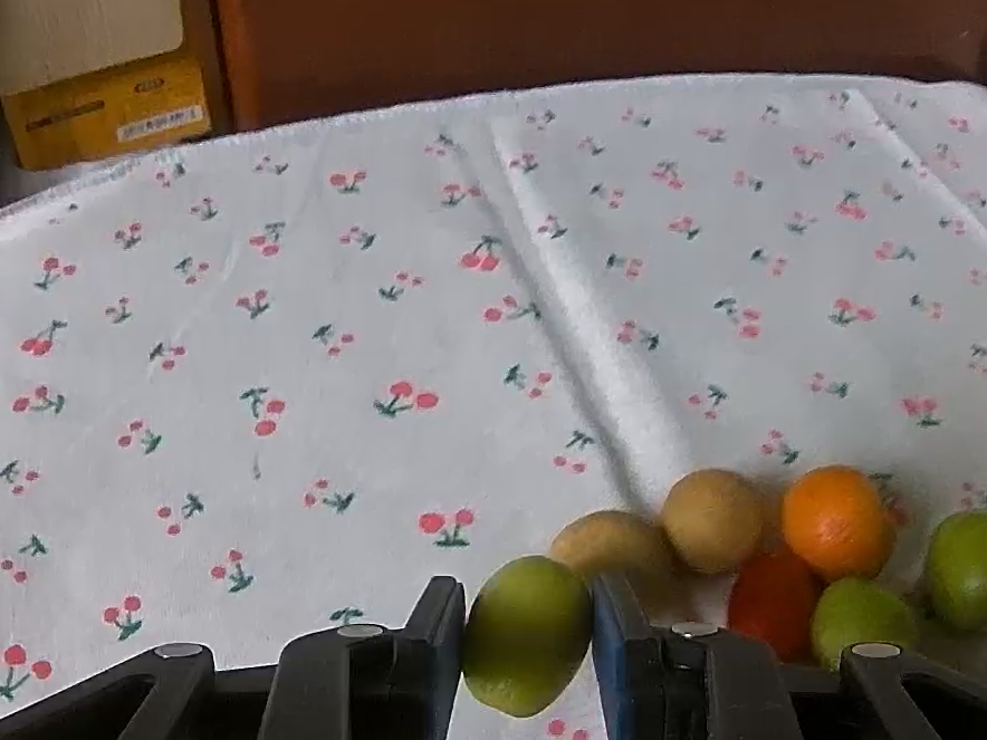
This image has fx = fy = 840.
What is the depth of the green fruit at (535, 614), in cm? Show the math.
Physical size ≈ 2.9 cm
Edge pixels: (492, 708), (560, 563)
Size in the image = √((560 − 492)² + (708 − 563)²) = 160 px
Distance = focal length × physical size / size in the image = 840 × 2.9 / 160 = 15.2 cm
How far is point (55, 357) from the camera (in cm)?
24.3
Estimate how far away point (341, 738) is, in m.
0.077
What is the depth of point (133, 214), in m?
0.291
